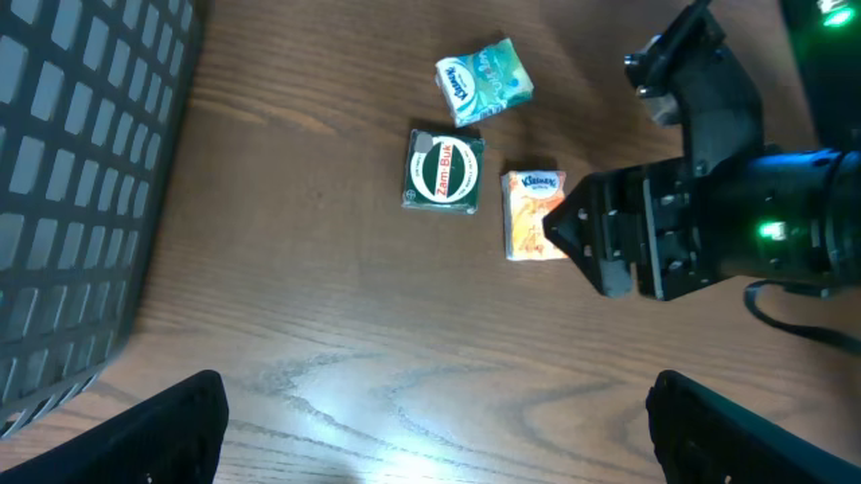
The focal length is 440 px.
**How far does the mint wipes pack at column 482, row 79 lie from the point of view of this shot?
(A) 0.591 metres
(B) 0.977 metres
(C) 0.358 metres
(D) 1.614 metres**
C

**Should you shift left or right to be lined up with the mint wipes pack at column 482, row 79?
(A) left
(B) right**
B

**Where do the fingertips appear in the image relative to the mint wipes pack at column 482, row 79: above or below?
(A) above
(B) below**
B

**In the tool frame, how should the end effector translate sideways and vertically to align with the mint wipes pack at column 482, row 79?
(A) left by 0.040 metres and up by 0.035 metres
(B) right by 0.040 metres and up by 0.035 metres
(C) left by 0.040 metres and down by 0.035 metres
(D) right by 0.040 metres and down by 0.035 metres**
B

